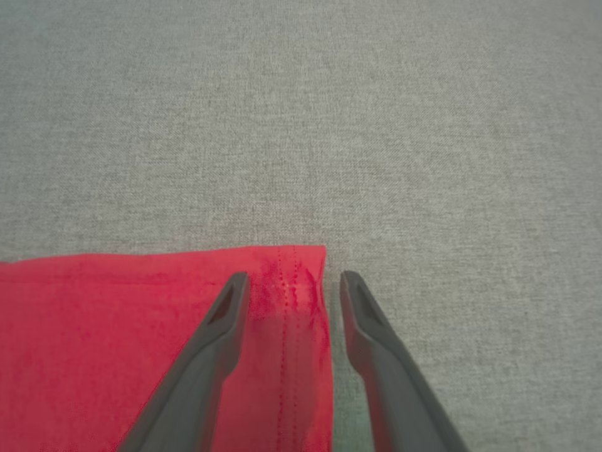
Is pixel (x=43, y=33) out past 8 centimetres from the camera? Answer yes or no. Yes.
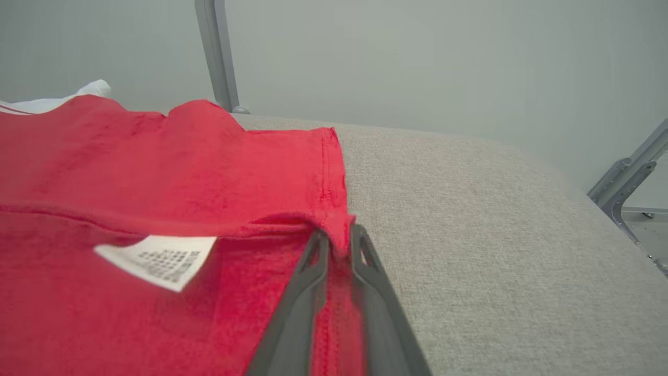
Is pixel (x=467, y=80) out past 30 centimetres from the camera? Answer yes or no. Yes.
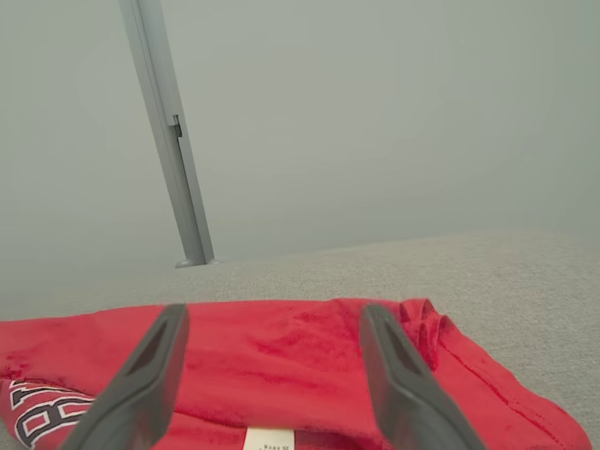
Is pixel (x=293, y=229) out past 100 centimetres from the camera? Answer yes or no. No.
